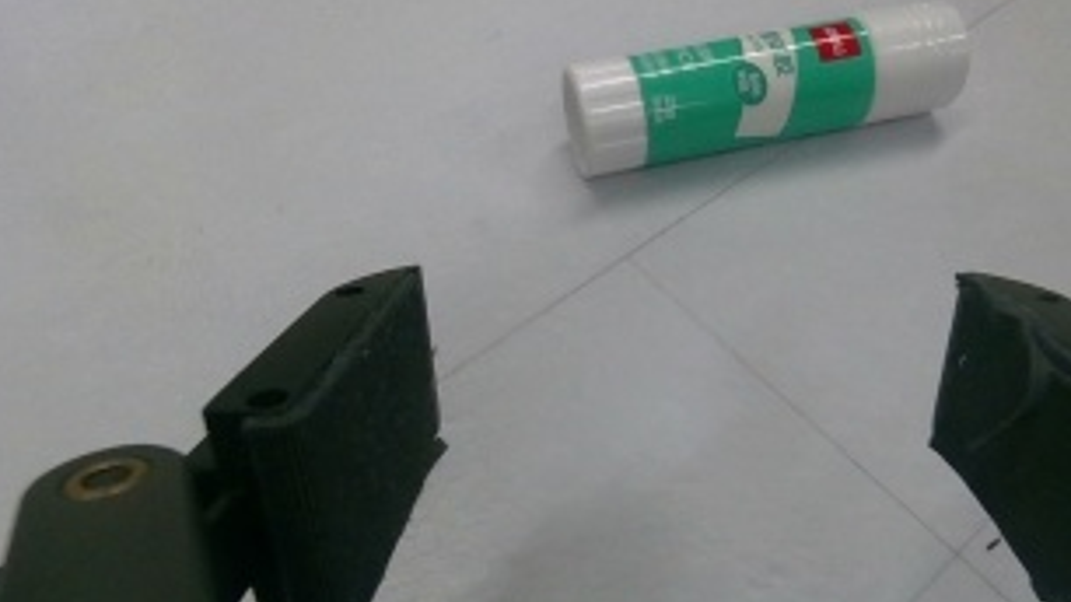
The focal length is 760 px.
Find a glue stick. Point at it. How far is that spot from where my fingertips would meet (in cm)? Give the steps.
Where the fingertips would meet: at (670, 359), depth ≈ 10.8 cm
Glue stick: at (670, 103), depth ≈ 17.0 cm
Forward = object depth - fingertip depth = 17.0 - 10.8 = 6.2 cm
Right of the fingertips ≈ 0.3 cm
Down from the fingertips ≈ -6.0 cm
Total distance = √(forward² + right² + down²) = √(6.2² + 0.3² + (-6.0)²) = 8.6 cm
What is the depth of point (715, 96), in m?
0.17
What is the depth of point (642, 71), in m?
0.17
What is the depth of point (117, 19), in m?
0.21
